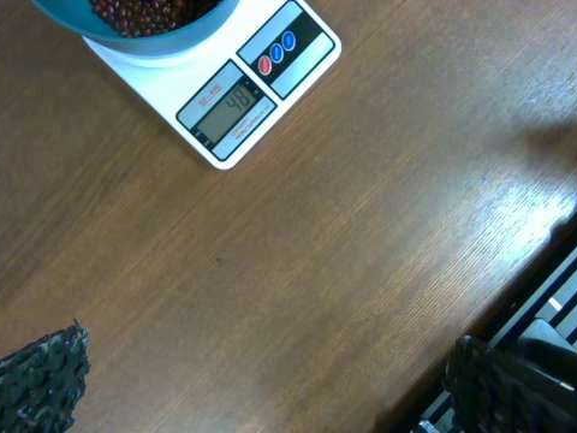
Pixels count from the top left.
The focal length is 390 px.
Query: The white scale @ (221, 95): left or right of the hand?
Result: left
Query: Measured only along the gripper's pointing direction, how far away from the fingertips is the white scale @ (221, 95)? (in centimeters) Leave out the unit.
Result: 26.6
